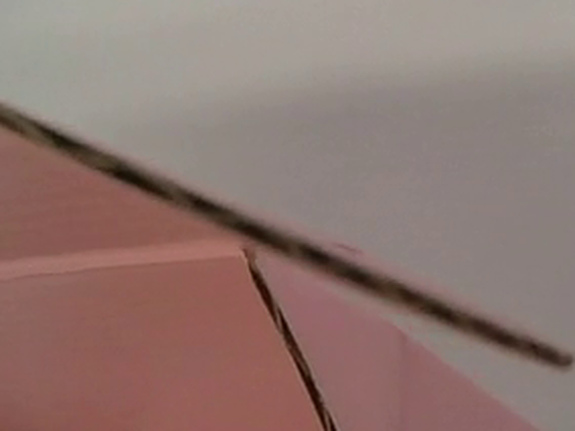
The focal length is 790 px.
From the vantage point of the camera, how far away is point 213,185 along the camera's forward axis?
0.304 meters

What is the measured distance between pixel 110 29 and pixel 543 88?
22.6 cm

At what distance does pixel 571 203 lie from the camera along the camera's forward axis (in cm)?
22.7

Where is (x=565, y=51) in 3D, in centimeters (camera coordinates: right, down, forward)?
(9.4, -5.5, 25.6)

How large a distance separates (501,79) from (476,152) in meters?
0.030

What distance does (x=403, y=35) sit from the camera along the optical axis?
0.296 meters

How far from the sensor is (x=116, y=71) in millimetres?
373

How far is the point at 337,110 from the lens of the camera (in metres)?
0.294

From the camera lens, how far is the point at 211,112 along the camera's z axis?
1.072 ft

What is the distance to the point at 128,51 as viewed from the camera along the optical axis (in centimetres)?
37.8

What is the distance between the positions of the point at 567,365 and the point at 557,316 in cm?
1.6

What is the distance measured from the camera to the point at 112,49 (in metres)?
0.385

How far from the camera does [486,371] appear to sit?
0.706ft

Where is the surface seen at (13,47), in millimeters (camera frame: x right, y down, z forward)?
(-143, -89, 430)

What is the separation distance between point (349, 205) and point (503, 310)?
69 mm

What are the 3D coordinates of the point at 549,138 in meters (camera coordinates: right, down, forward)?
(0.083, -0.024, 0.242)
